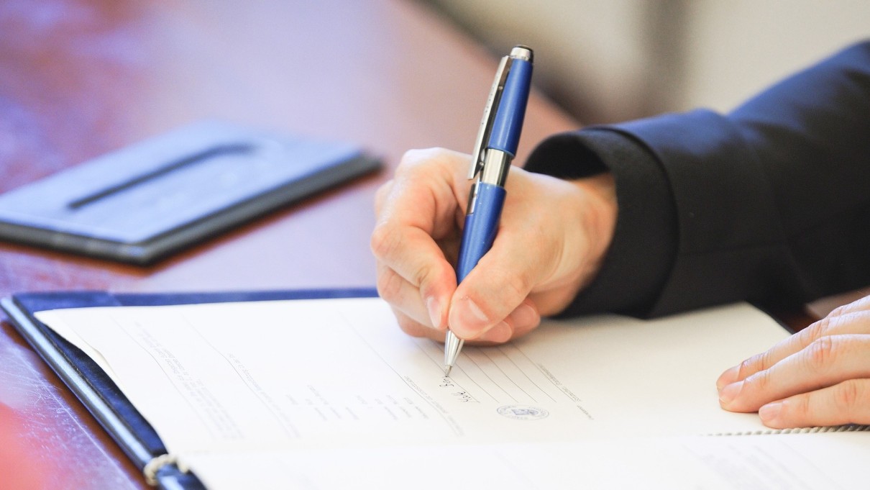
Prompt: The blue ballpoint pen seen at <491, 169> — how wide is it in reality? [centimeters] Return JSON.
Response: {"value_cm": 1.4}

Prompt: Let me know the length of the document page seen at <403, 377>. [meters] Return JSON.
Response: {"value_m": 0.279}

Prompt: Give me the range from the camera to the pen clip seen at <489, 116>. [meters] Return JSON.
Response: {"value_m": 0.546}

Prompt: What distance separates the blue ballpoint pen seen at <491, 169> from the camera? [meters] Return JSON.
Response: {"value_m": 0.538}

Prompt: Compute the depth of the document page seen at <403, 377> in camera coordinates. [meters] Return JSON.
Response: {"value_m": 0.518}

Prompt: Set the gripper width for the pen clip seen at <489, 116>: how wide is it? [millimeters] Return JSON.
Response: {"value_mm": 4}

